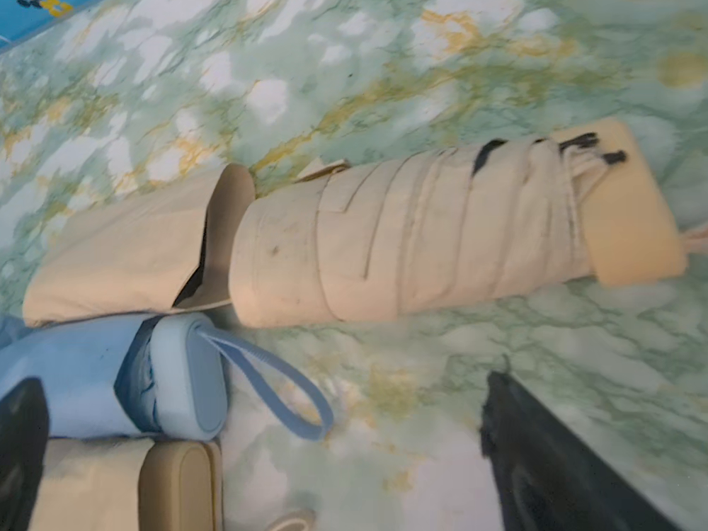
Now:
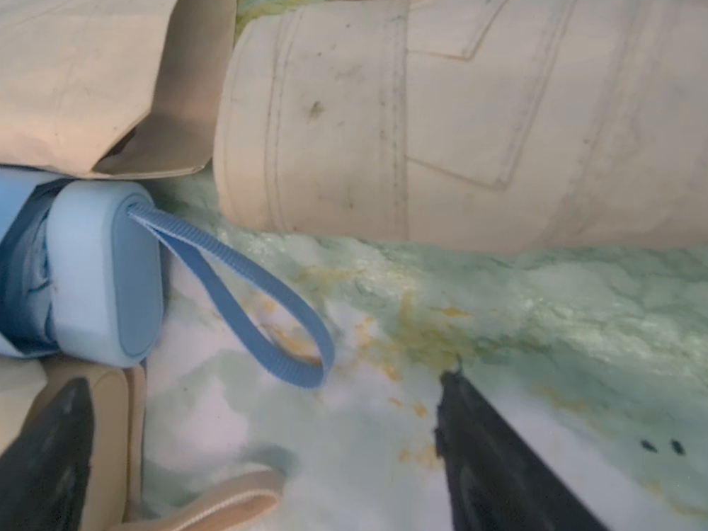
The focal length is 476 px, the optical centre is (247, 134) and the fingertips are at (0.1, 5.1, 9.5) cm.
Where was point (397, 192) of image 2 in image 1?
[318, 291]
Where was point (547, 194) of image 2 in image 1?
[387, 279]
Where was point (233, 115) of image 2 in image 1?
[237, 261]
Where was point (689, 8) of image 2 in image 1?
[445, 168]
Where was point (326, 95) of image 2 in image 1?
[280, 242]
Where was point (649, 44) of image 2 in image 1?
[426, 190]
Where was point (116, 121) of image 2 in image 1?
[182, 275]
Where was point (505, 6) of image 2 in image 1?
[367, 178]
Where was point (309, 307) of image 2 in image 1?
[313, 384]
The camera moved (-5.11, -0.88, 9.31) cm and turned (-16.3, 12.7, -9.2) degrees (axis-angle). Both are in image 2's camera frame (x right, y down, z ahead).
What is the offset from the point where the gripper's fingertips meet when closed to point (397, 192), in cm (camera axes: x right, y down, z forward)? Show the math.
In image 1: (318, 291)
Lens distortion: small
With the camera's turn undone = (318, 291) rotated by (16.3, -12.7, 9.2) degrees = (197, 150)
Parallax in x = 197 - 397 = -200 px
Pixels from centre = 197 - 247 = -50 px
Depth = (focal length * move right - pixels from centre * move ahead) / parallax = (476 * (-5.11) - (-50) * 9.31) / (-200) = (-2432.36 - (-465.5)) / (-200) = -1966.86 / (-200) = 9.8 cm
Right of the camera = (x - centre x) * depth / focal length = (397 - 247) * 9.8 / 476 = 3.1 cm
Down from the camera = (y - centre y) * depth / focal length = (192 - 134) * 9.8 / 476 = 1.2 cm
Offset = (right, down, depth) - fingertips = (3.1, 1.2, 9.8) - (0.1, 5.1, 9.5) = (3.0, -3.9, 0.3) cm
Between the fingers? no
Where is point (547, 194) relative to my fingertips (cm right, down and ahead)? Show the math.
In image 1: (387, 279)
Lens distortion: small
With the camera's turn undone = (387, 279) rotated by (16.3, -12.7, 9.2) degrees = (261, 147)
Parallax in x = 261 - 547 = -286 px
Pixels from centre = 261 - 247 = 14 px
Depth = (focal length * move right - pixels from centre * move ahead) / parallax = (476 * (-5.11) - 14 * 9.31) / (-286) = (-2432.36 - 130.34) / (-286) = -2562.7 / (-286) = 9.0 cm
Right of the camera = (x - centre x) * depth / focal length = (547 - 247) * 9.0 / 476 = 5.7 cm
Down from the camera = (y - centre y) * depth / focal length = (194 - 134) * 9.0 / 476 = 1.1 cm
Offset = (right, down, depth) - fingertips = (5.7, 1.1, 9.0) - (0.1, 5.1, 9.5) = (5.6, -4.0, -0.5) cm
Between the fingers? no
